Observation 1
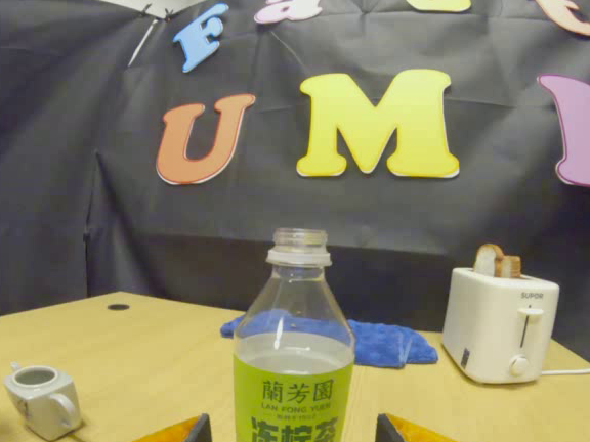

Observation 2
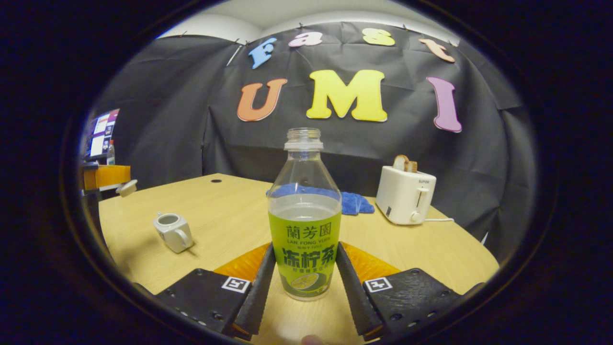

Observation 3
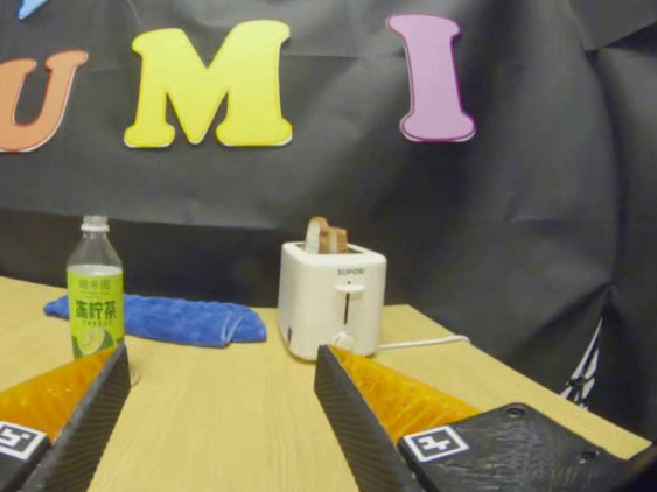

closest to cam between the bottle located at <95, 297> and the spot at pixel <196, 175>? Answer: The bottle located at <95, 297>.
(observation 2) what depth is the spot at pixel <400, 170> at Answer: ~16.8 inches.
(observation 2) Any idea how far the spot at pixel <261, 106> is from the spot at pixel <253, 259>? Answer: ~33.3 inches.
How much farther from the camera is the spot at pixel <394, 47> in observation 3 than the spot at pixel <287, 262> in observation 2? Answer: 21.1 inches.
